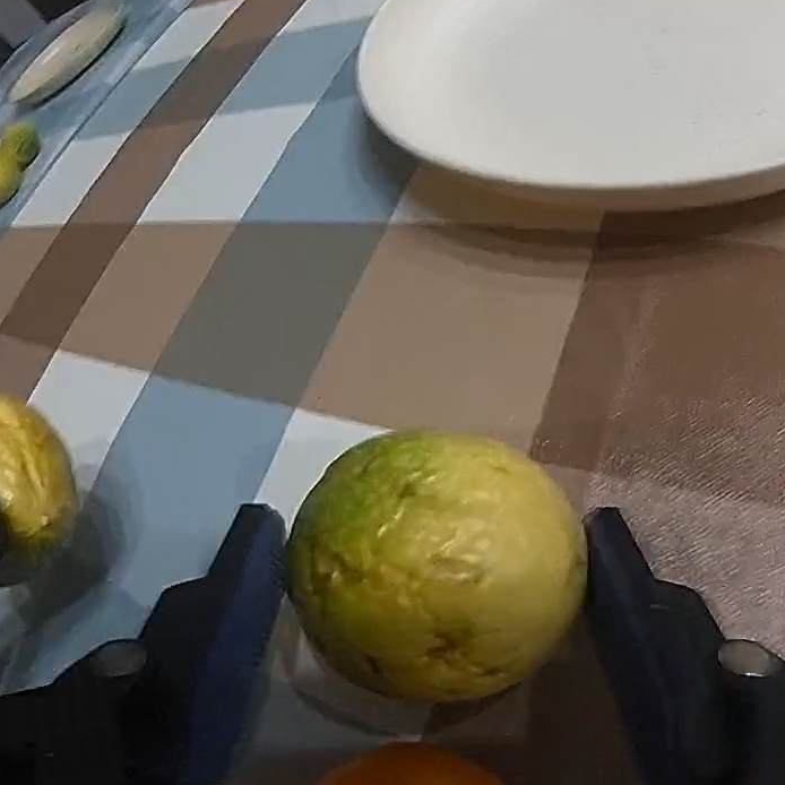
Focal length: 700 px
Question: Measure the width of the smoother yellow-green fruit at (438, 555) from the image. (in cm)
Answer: Approximately 4.7 centimeters.

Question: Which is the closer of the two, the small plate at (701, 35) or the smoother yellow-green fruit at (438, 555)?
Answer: The smoother yellow-green fruit.

